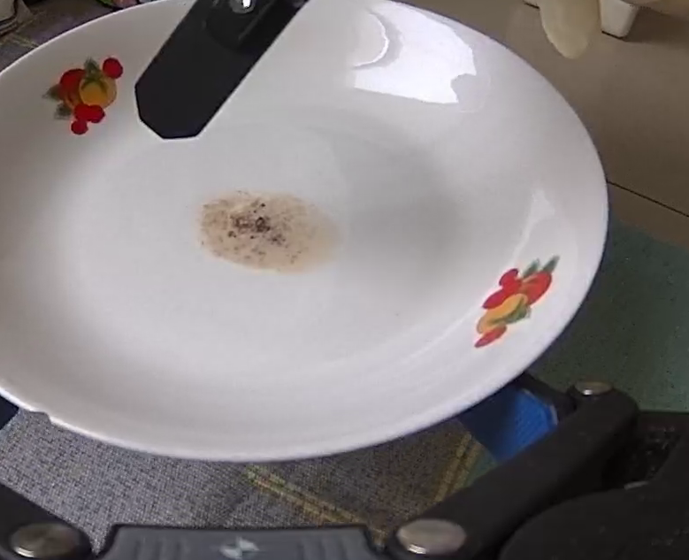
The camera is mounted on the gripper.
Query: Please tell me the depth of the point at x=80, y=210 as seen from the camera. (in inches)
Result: 6.6 in
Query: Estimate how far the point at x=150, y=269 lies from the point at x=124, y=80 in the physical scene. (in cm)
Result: 7.3 cm
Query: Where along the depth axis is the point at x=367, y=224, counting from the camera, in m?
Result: 0.174 m
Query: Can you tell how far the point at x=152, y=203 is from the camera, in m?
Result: 0.174 m
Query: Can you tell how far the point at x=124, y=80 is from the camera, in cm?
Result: 19.4 cm
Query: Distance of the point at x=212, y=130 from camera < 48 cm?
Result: yes
